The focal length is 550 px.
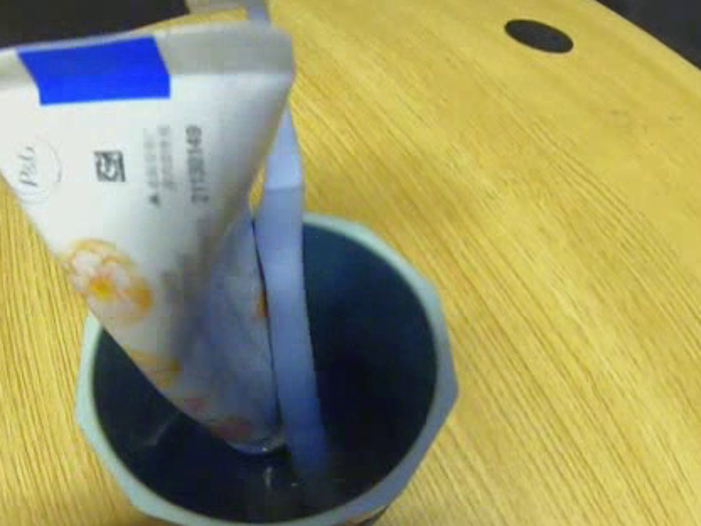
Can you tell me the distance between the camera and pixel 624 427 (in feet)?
0.854

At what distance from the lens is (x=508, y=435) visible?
255 mm

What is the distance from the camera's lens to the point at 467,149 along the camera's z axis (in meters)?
0.372

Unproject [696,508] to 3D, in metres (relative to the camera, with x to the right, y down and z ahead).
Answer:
(0.207, 0.147, 0.231)

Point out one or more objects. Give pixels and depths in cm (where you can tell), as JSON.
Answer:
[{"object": "wooden table", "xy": [671, 339], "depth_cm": 29.6}, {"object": "light blue toothbrush", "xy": [273, 201]}, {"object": "white toothpaste tube", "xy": [145, 201]}, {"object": "pale blue cup", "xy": [383, 349]}]

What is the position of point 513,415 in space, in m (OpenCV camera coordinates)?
(0.087, 0.087, 0.261)

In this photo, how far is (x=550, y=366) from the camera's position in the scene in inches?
11.02

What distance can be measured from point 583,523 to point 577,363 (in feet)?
0.328

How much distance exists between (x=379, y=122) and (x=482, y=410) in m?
0.235

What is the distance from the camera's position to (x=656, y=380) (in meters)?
0.278

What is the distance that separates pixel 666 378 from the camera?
280 mm

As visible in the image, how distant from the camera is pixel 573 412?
0.264 m

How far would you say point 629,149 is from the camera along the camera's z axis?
0.397 m
